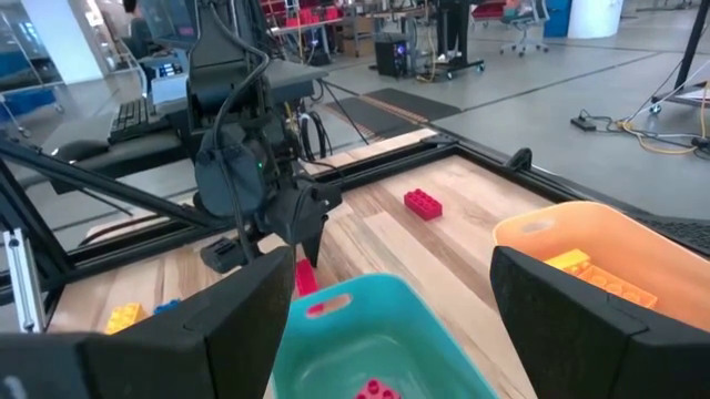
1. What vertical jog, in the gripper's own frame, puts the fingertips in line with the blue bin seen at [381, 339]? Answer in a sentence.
The up/down offset of the blue bin seen at [381, 339] from the tool axis, in the gripper frame, is 0.211 m down.
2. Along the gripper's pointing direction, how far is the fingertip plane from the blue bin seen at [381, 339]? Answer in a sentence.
The gripper's remaining advance to be level with the blue bin seen at [381, 339] is 0.203 m.
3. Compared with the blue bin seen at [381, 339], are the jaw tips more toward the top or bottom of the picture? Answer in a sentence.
The jaw tips are nearer the top of the picture than the blue bin seen at [381, 339].
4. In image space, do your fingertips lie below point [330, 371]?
No.
